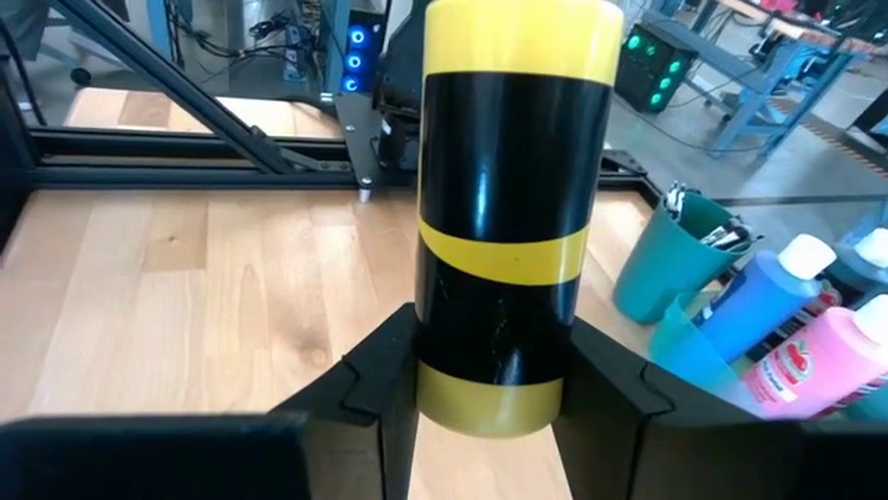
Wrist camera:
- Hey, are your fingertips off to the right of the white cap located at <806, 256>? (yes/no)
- No.
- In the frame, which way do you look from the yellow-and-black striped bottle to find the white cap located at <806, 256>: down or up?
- Down.
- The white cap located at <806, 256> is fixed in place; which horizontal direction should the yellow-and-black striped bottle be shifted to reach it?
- Right.
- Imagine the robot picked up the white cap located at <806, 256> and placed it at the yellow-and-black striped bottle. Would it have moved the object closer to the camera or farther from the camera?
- Closer.
